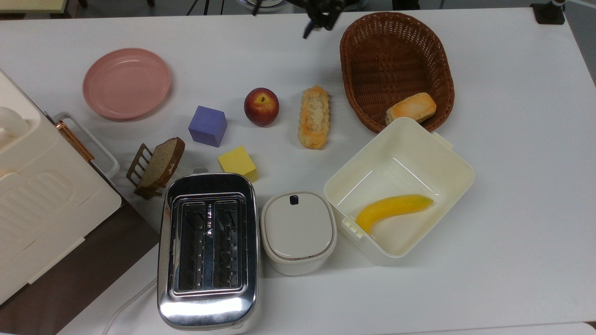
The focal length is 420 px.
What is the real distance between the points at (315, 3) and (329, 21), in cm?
4.0
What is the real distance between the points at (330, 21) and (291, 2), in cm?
6.8
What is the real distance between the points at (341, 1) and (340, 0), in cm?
0.1
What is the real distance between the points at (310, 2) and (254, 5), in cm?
10.0
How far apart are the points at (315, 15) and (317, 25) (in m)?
0.021
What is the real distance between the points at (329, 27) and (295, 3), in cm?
6.7
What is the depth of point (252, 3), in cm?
66.5
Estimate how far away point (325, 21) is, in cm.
66.2
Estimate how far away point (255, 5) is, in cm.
66.3
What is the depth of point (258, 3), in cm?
65.6
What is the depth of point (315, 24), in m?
0.669
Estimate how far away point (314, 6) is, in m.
0.654
